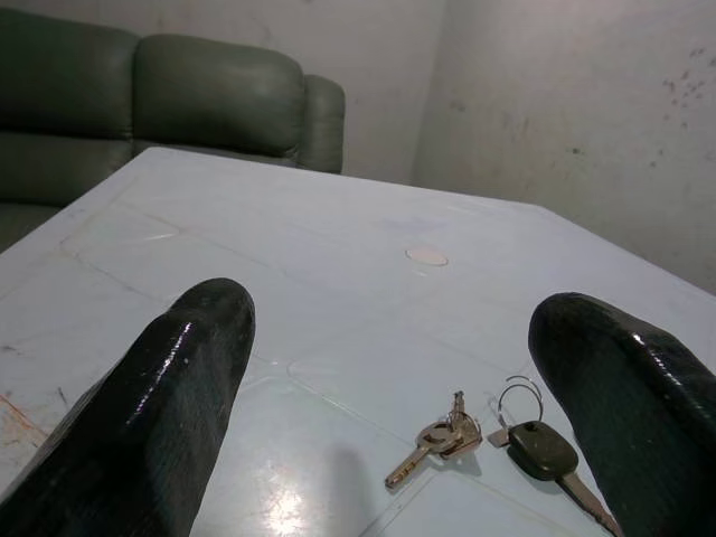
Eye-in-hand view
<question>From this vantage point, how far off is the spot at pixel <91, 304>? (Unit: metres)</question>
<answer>0.312 metres</answer>
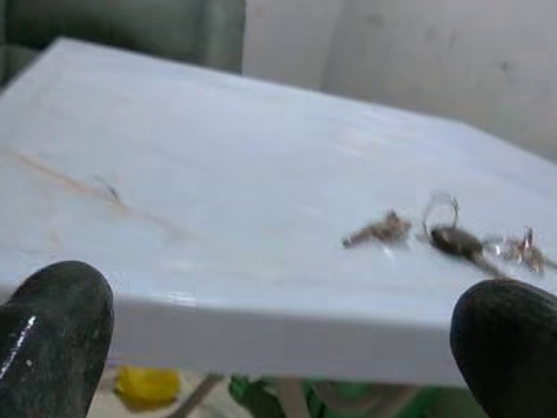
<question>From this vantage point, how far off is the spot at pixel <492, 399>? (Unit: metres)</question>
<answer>0.092 metres</answer>
